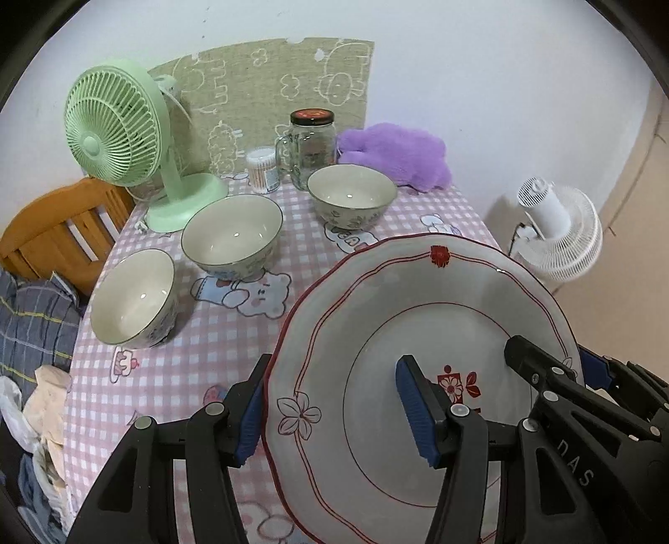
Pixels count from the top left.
pixel (365, 219)/pixel (536, 215) closer to camera: pixel (365, 219)
direct distance pixel (365, 219)–pixel (536, 215): 45.6 centimetres
nearer the camera, pixel (421, 270) or pixel (288, 249): pixel (421, 270)
which nearer pixel (216, 125) vs pixel (526, 150): pixel (216, 125)
pixel (301, 201) distance from lens: 41.7 centimetres
estimated 3D distance, pixel (216, 125) to pixel (288, 249): 31.5 centimetres
